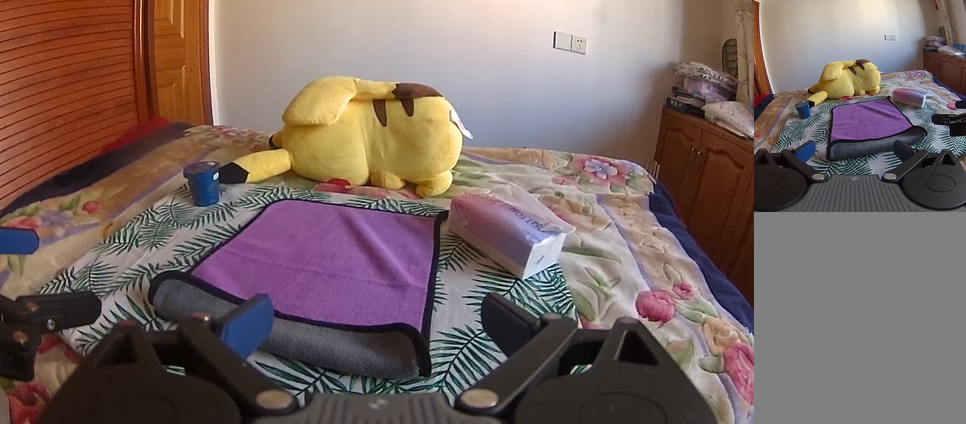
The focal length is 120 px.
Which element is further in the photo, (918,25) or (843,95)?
(918,25)

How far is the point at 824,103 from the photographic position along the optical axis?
63.0cm

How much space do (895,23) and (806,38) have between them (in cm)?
125.6

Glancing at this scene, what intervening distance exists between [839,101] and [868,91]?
199 millimetres

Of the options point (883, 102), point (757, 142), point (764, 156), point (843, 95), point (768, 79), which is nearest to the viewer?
point (764, 156)

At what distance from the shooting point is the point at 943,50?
1.187 m

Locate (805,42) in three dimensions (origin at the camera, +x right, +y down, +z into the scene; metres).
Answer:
(-0.722, -0.862, 1.350)

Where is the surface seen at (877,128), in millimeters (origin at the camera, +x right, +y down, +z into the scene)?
(58, 73, 383)

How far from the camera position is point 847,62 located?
674mm

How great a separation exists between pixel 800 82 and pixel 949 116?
1780mm

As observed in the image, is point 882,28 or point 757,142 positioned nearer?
point 757,142

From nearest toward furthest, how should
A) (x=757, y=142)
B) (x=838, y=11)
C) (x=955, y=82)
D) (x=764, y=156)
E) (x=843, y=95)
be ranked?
(x=764, y=156) → (x=757, y=142) → (x=843, y=95) → (x=955, y=82) → (x=838, y=11)

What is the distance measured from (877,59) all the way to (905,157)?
1.673 meters

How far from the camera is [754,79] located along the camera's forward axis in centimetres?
60.1

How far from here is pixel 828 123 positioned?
44.2 cm

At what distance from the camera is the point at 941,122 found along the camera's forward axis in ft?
0.508

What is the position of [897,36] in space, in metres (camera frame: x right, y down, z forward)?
(0.543, -1.002, 1.486)

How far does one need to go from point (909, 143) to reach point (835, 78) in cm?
48.9

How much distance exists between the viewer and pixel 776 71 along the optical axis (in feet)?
4.695

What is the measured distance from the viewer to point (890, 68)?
1684mm

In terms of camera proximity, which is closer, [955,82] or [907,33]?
[955,82]

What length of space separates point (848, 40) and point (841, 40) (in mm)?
97

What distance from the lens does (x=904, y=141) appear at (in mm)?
302
